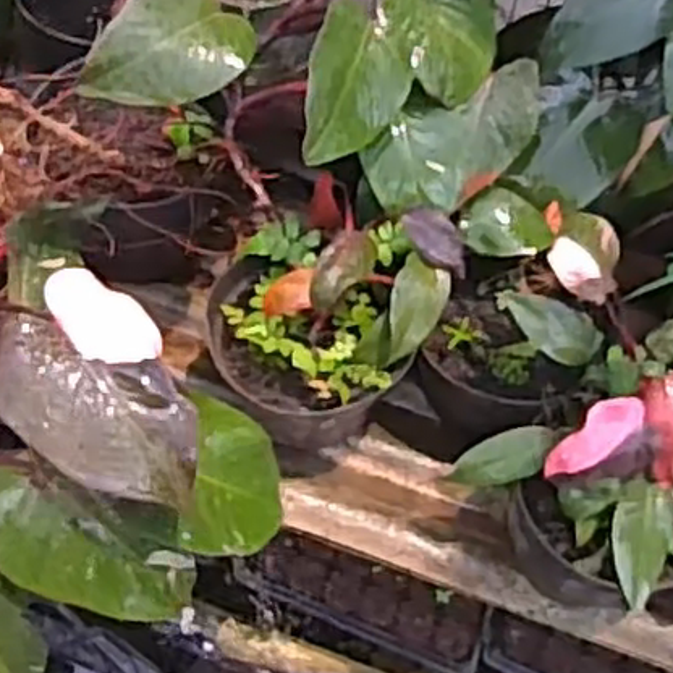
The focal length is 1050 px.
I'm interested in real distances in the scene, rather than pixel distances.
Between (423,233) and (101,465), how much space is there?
12.80 inches

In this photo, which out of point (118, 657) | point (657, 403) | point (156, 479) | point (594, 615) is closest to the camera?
point (156, 479)

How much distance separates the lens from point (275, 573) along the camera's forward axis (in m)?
1.157

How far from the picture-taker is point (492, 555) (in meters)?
0.925

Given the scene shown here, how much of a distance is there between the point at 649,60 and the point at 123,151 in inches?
18.26

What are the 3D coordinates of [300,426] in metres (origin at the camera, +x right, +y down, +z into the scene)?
(-0.033, 0.079, 0.920)

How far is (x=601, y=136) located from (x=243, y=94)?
313 millimetres

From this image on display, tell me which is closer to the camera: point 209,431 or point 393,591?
point 209,431

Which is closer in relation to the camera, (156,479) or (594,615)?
(156,479)

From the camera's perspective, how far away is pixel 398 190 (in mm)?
879

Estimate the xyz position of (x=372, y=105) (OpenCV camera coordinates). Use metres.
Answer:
(0.026, -0.173, 0.816)

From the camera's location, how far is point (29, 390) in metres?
0.682

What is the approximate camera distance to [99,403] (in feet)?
2.266

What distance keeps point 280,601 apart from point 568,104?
595 millimetres

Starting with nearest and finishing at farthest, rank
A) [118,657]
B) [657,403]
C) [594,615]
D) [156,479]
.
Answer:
[156,479] → [657,403] → [594,615] → [118,657]

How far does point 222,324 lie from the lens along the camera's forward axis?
0.919m

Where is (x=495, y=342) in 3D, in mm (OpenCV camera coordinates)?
(139, 6, 949)

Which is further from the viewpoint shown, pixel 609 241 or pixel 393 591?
pixel 393 591

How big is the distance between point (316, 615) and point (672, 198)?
0.565 meters

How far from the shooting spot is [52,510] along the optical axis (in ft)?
2.442

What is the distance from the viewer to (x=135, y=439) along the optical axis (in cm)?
69.3

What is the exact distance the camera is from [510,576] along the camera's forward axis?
0.927 meters

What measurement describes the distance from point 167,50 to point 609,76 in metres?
0.401
